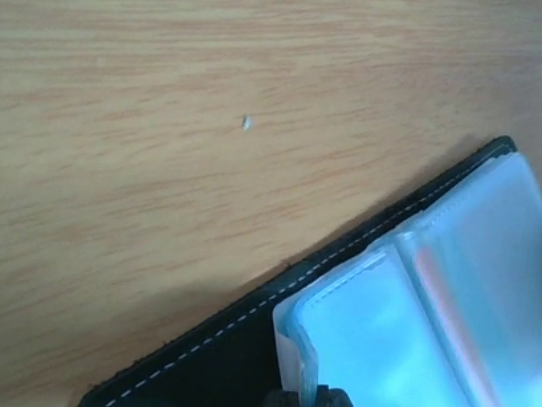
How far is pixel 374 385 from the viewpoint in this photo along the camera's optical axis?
11.2cm

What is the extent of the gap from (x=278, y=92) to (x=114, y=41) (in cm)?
4.0

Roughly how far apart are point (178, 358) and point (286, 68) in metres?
0.075

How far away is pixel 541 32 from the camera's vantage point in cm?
21.1

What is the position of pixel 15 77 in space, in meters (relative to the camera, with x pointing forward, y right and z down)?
(0.097, -0.046, -0.022)

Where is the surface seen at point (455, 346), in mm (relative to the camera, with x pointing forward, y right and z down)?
(127, 47, 36)

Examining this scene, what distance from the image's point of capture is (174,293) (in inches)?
4.07

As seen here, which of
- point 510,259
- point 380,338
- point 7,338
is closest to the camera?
point 7,338

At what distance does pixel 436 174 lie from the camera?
0.155 metres

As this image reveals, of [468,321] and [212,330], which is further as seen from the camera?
[468,321]

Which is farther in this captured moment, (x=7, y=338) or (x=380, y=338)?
(x=380, y=338)

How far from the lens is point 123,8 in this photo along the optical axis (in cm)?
11.1

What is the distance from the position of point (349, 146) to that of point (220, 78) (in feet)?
0.127

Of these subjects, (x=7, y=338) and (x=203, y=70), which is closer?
(x=7, y=338)

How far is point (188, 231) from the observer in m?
0.108

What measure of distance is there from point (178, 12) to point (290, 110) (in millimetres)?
34

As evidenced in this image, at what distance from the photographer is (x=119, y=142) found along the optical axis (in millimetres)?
104

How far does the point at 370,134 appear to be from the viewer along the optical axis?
143 millimetres

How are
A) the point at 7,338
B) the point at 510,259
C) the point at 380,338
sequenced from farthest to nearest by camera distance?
the point at 510,259 → the point at 380,338 → the point at 7,338

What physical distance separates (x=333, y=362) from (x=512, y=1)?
0.168 meters

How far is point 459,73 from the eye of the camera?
17.2 cm

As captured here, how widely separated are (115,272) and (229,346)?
1.06 inches

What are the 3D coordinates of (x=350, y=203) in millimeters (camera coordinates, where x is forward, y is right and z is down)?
(134, 21, 0)
